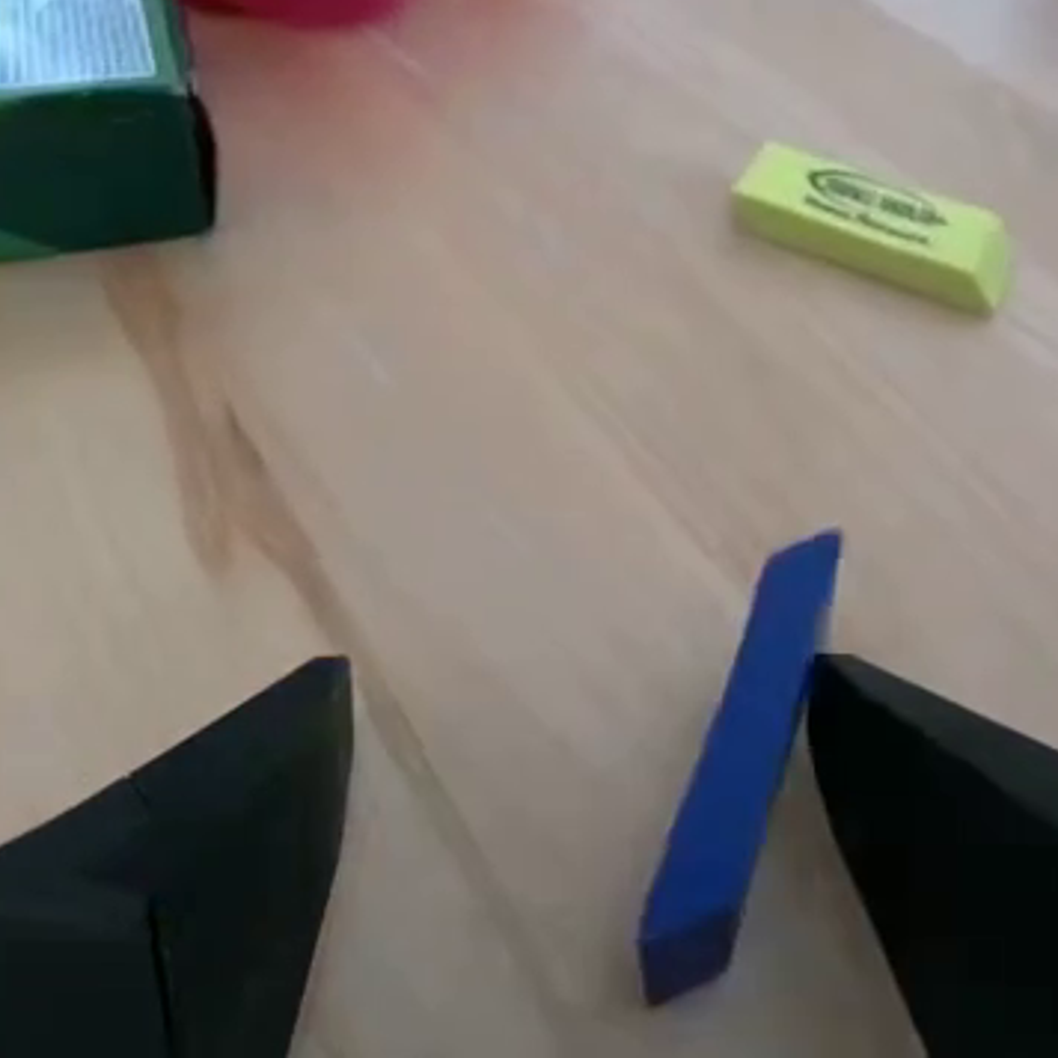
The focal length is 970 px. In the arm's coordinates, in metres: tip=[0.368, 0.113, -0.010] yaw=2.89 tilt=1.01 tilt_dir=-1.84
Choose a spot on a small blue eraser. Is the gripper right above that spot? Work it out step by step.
Small blue eraser: pixel (702, 881)
Going straight down, the gripper lands at: (572, 710)
Error right in the picture ≈ 0.008 m
Error up in the picture ≈ -0.025 m
Picture right, in the arm's axes = (cos(yaw), sin(yaw)) = (cos(2.89), sin(2.89)) = (-0.969, 0.249)
Picture up, in the arm's axes = (-sin(yaw), cos(yaw)) = (-0.249, -0.969)
Move = error right × picture right + error up × picture up = 0.008 × (-0.969, 0.249) + (-0.025) × (-0.249, -0.969) = (-0.002, 0.026) m
Goal = tip + move = (0.368, 0.113) + (-0.002, 0.026) = (0.366, 0.139) m
Length of the move = √((-0.002)² + 0.026²) = 0.026 m
Lined up (within 0.02 m)? 0.026 ≥ 0.02, so no
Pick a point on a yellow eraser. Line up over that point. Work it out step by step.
Yellow eraser: pixel (928, 242)
Going straight down, the gripper lands at: (572, 710)
Error right in the picture ≈ 0.065 m
Error up in the picture ≈ 0.086 m
Picture right, in the arm's axes = (cos(yaw), sin(yaw)) = (cos(2.89), sin(2.89)) = (-0.969, 0.249)
Picture up, in the arm's axes = (-sin(yaw), cos(yaw)) = (-0.249, -0.969)
Move = error right × picture right + error up × picture up = 0.065 × (-0.969, 0.249) + 0.086 × (-0.249, -0.969) = (-0.084, -0.067) m
Goal = tip + move = (0.368, 0.113) + (-0.084, -0.067) = (0.284, 0.046) m
Length of the move = √((-0.084)² + (-0.067)²) = 0.107 m
Lined up before the move (within 0.02 m)? 0.107 ≥ 0.02, so no
